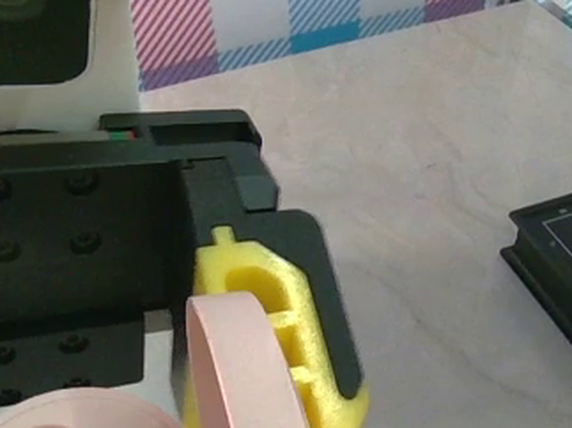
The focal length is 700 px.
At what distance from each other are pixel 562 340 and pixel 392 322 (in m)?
0.118

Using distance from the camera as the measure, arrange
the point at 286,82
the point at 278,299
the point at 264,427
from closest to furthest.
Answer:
the point at 264,427, the point at 278,299, the point at 286,82

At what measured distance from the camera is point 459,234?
0.552 m

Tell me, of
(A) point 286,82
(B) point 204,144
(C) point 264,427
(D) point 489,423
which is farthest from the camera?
(A) point 286,82

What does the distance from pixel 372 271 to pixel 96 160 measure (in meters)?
0.406

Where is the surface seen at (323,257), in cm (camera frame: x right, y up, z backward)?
(0.7, -0.8, -13.3)

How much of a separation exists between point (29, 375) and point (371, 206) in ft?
1.455

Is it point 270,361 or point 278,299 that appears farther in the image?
point 278,299

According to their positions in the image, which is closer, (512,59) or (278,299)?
(278,299)

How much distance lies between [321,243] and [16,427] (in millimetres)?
62

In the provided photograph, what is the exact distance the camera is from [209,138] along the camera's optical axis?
0.157 metres

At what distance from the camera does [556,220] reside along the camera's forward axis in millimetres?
499

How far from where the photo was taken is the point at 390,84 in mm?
713

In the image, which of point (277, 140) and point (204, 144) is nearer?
point (204, 144)

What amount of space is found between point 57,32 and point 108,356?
0.083 m

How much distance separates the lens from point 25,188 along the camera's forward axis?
0.134 meters

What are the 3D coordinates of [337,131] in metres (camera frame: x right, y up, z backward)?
(0.048, 0.075, -0.657)

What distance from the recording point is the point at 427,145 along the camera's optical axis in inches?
25.07

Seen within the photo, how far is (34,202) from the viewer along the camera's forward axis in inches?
5.37

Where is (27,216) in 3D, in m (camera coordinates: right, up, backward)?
(-0.050, -0.001, -0.138)

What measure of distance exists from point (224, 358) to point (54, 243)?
7.8 centimetres

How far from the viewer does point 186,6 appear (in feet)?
2.444

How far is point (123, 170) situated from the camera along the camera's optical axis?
5.45 inches
